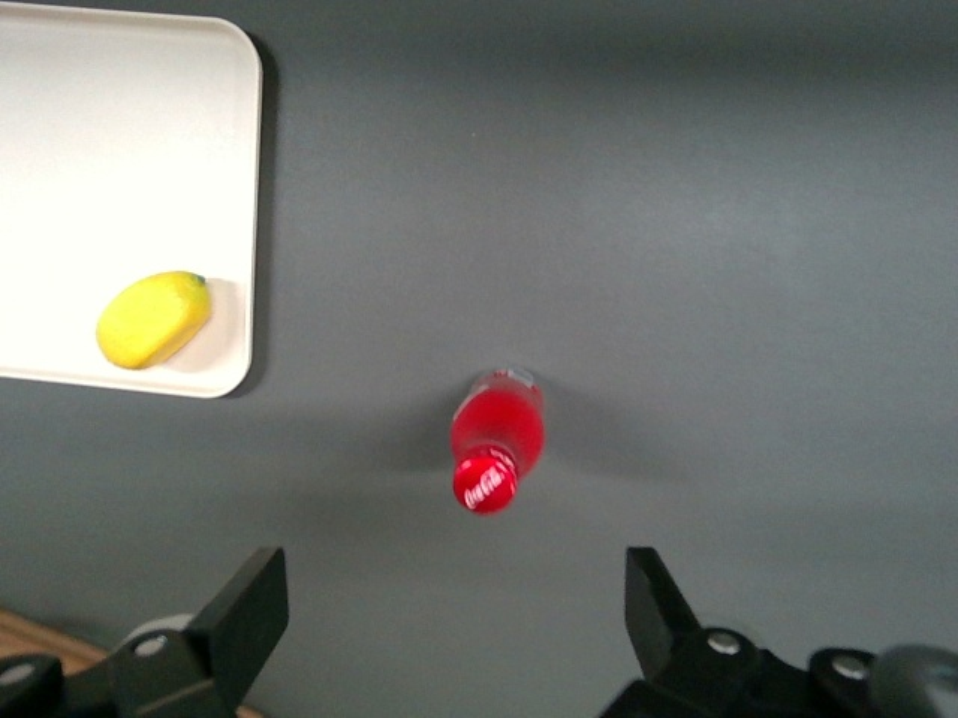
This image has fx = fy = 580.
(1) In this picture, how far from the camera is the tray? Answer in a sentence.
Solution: The distance from the camera to the tray is 416 mm.
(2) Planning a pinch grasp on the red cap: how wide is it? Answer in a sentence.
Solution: The width across the red cap works out to 27 mm.
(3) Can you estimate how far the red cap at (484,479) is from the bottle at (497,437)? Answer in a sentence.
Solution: Between the bottle at (497,437) and the red cap at (484,479), the distance is 29 mm.
